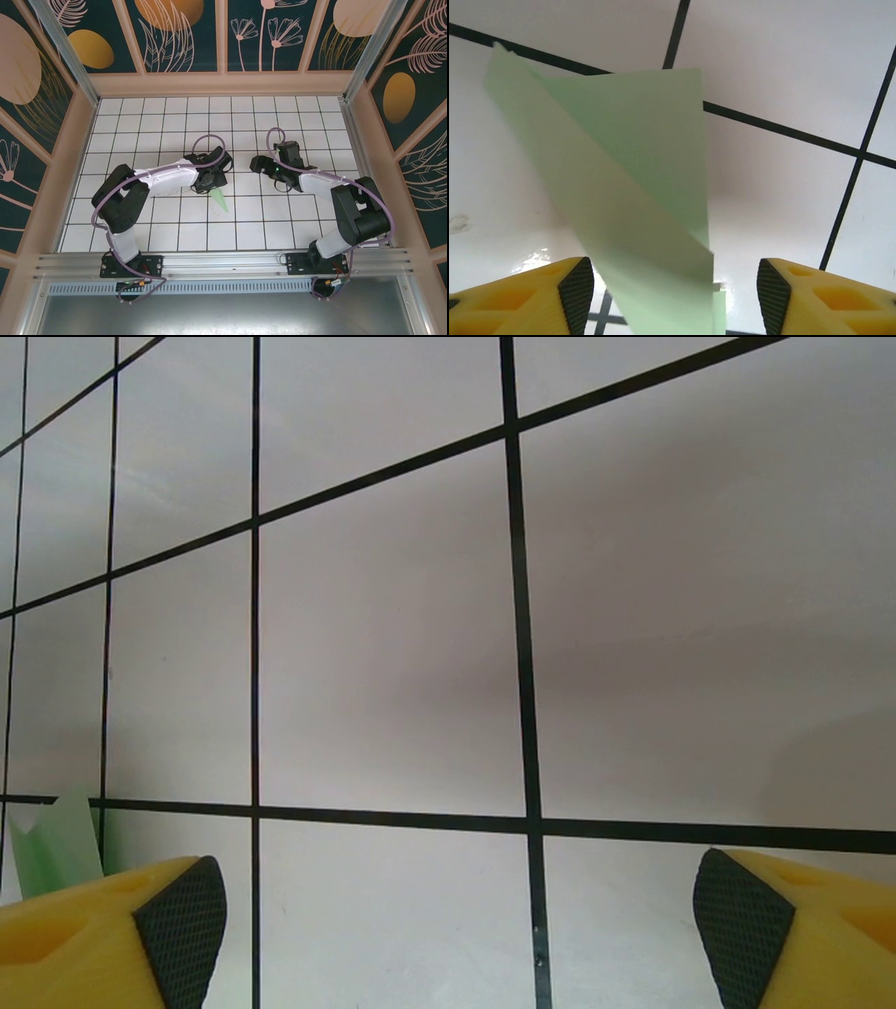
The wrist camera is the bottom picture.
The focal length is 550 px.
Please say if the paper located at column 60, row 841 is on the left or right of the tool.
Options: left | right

left

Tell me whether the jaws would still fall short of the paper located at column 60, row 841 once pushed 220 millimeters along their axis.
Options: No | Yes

No

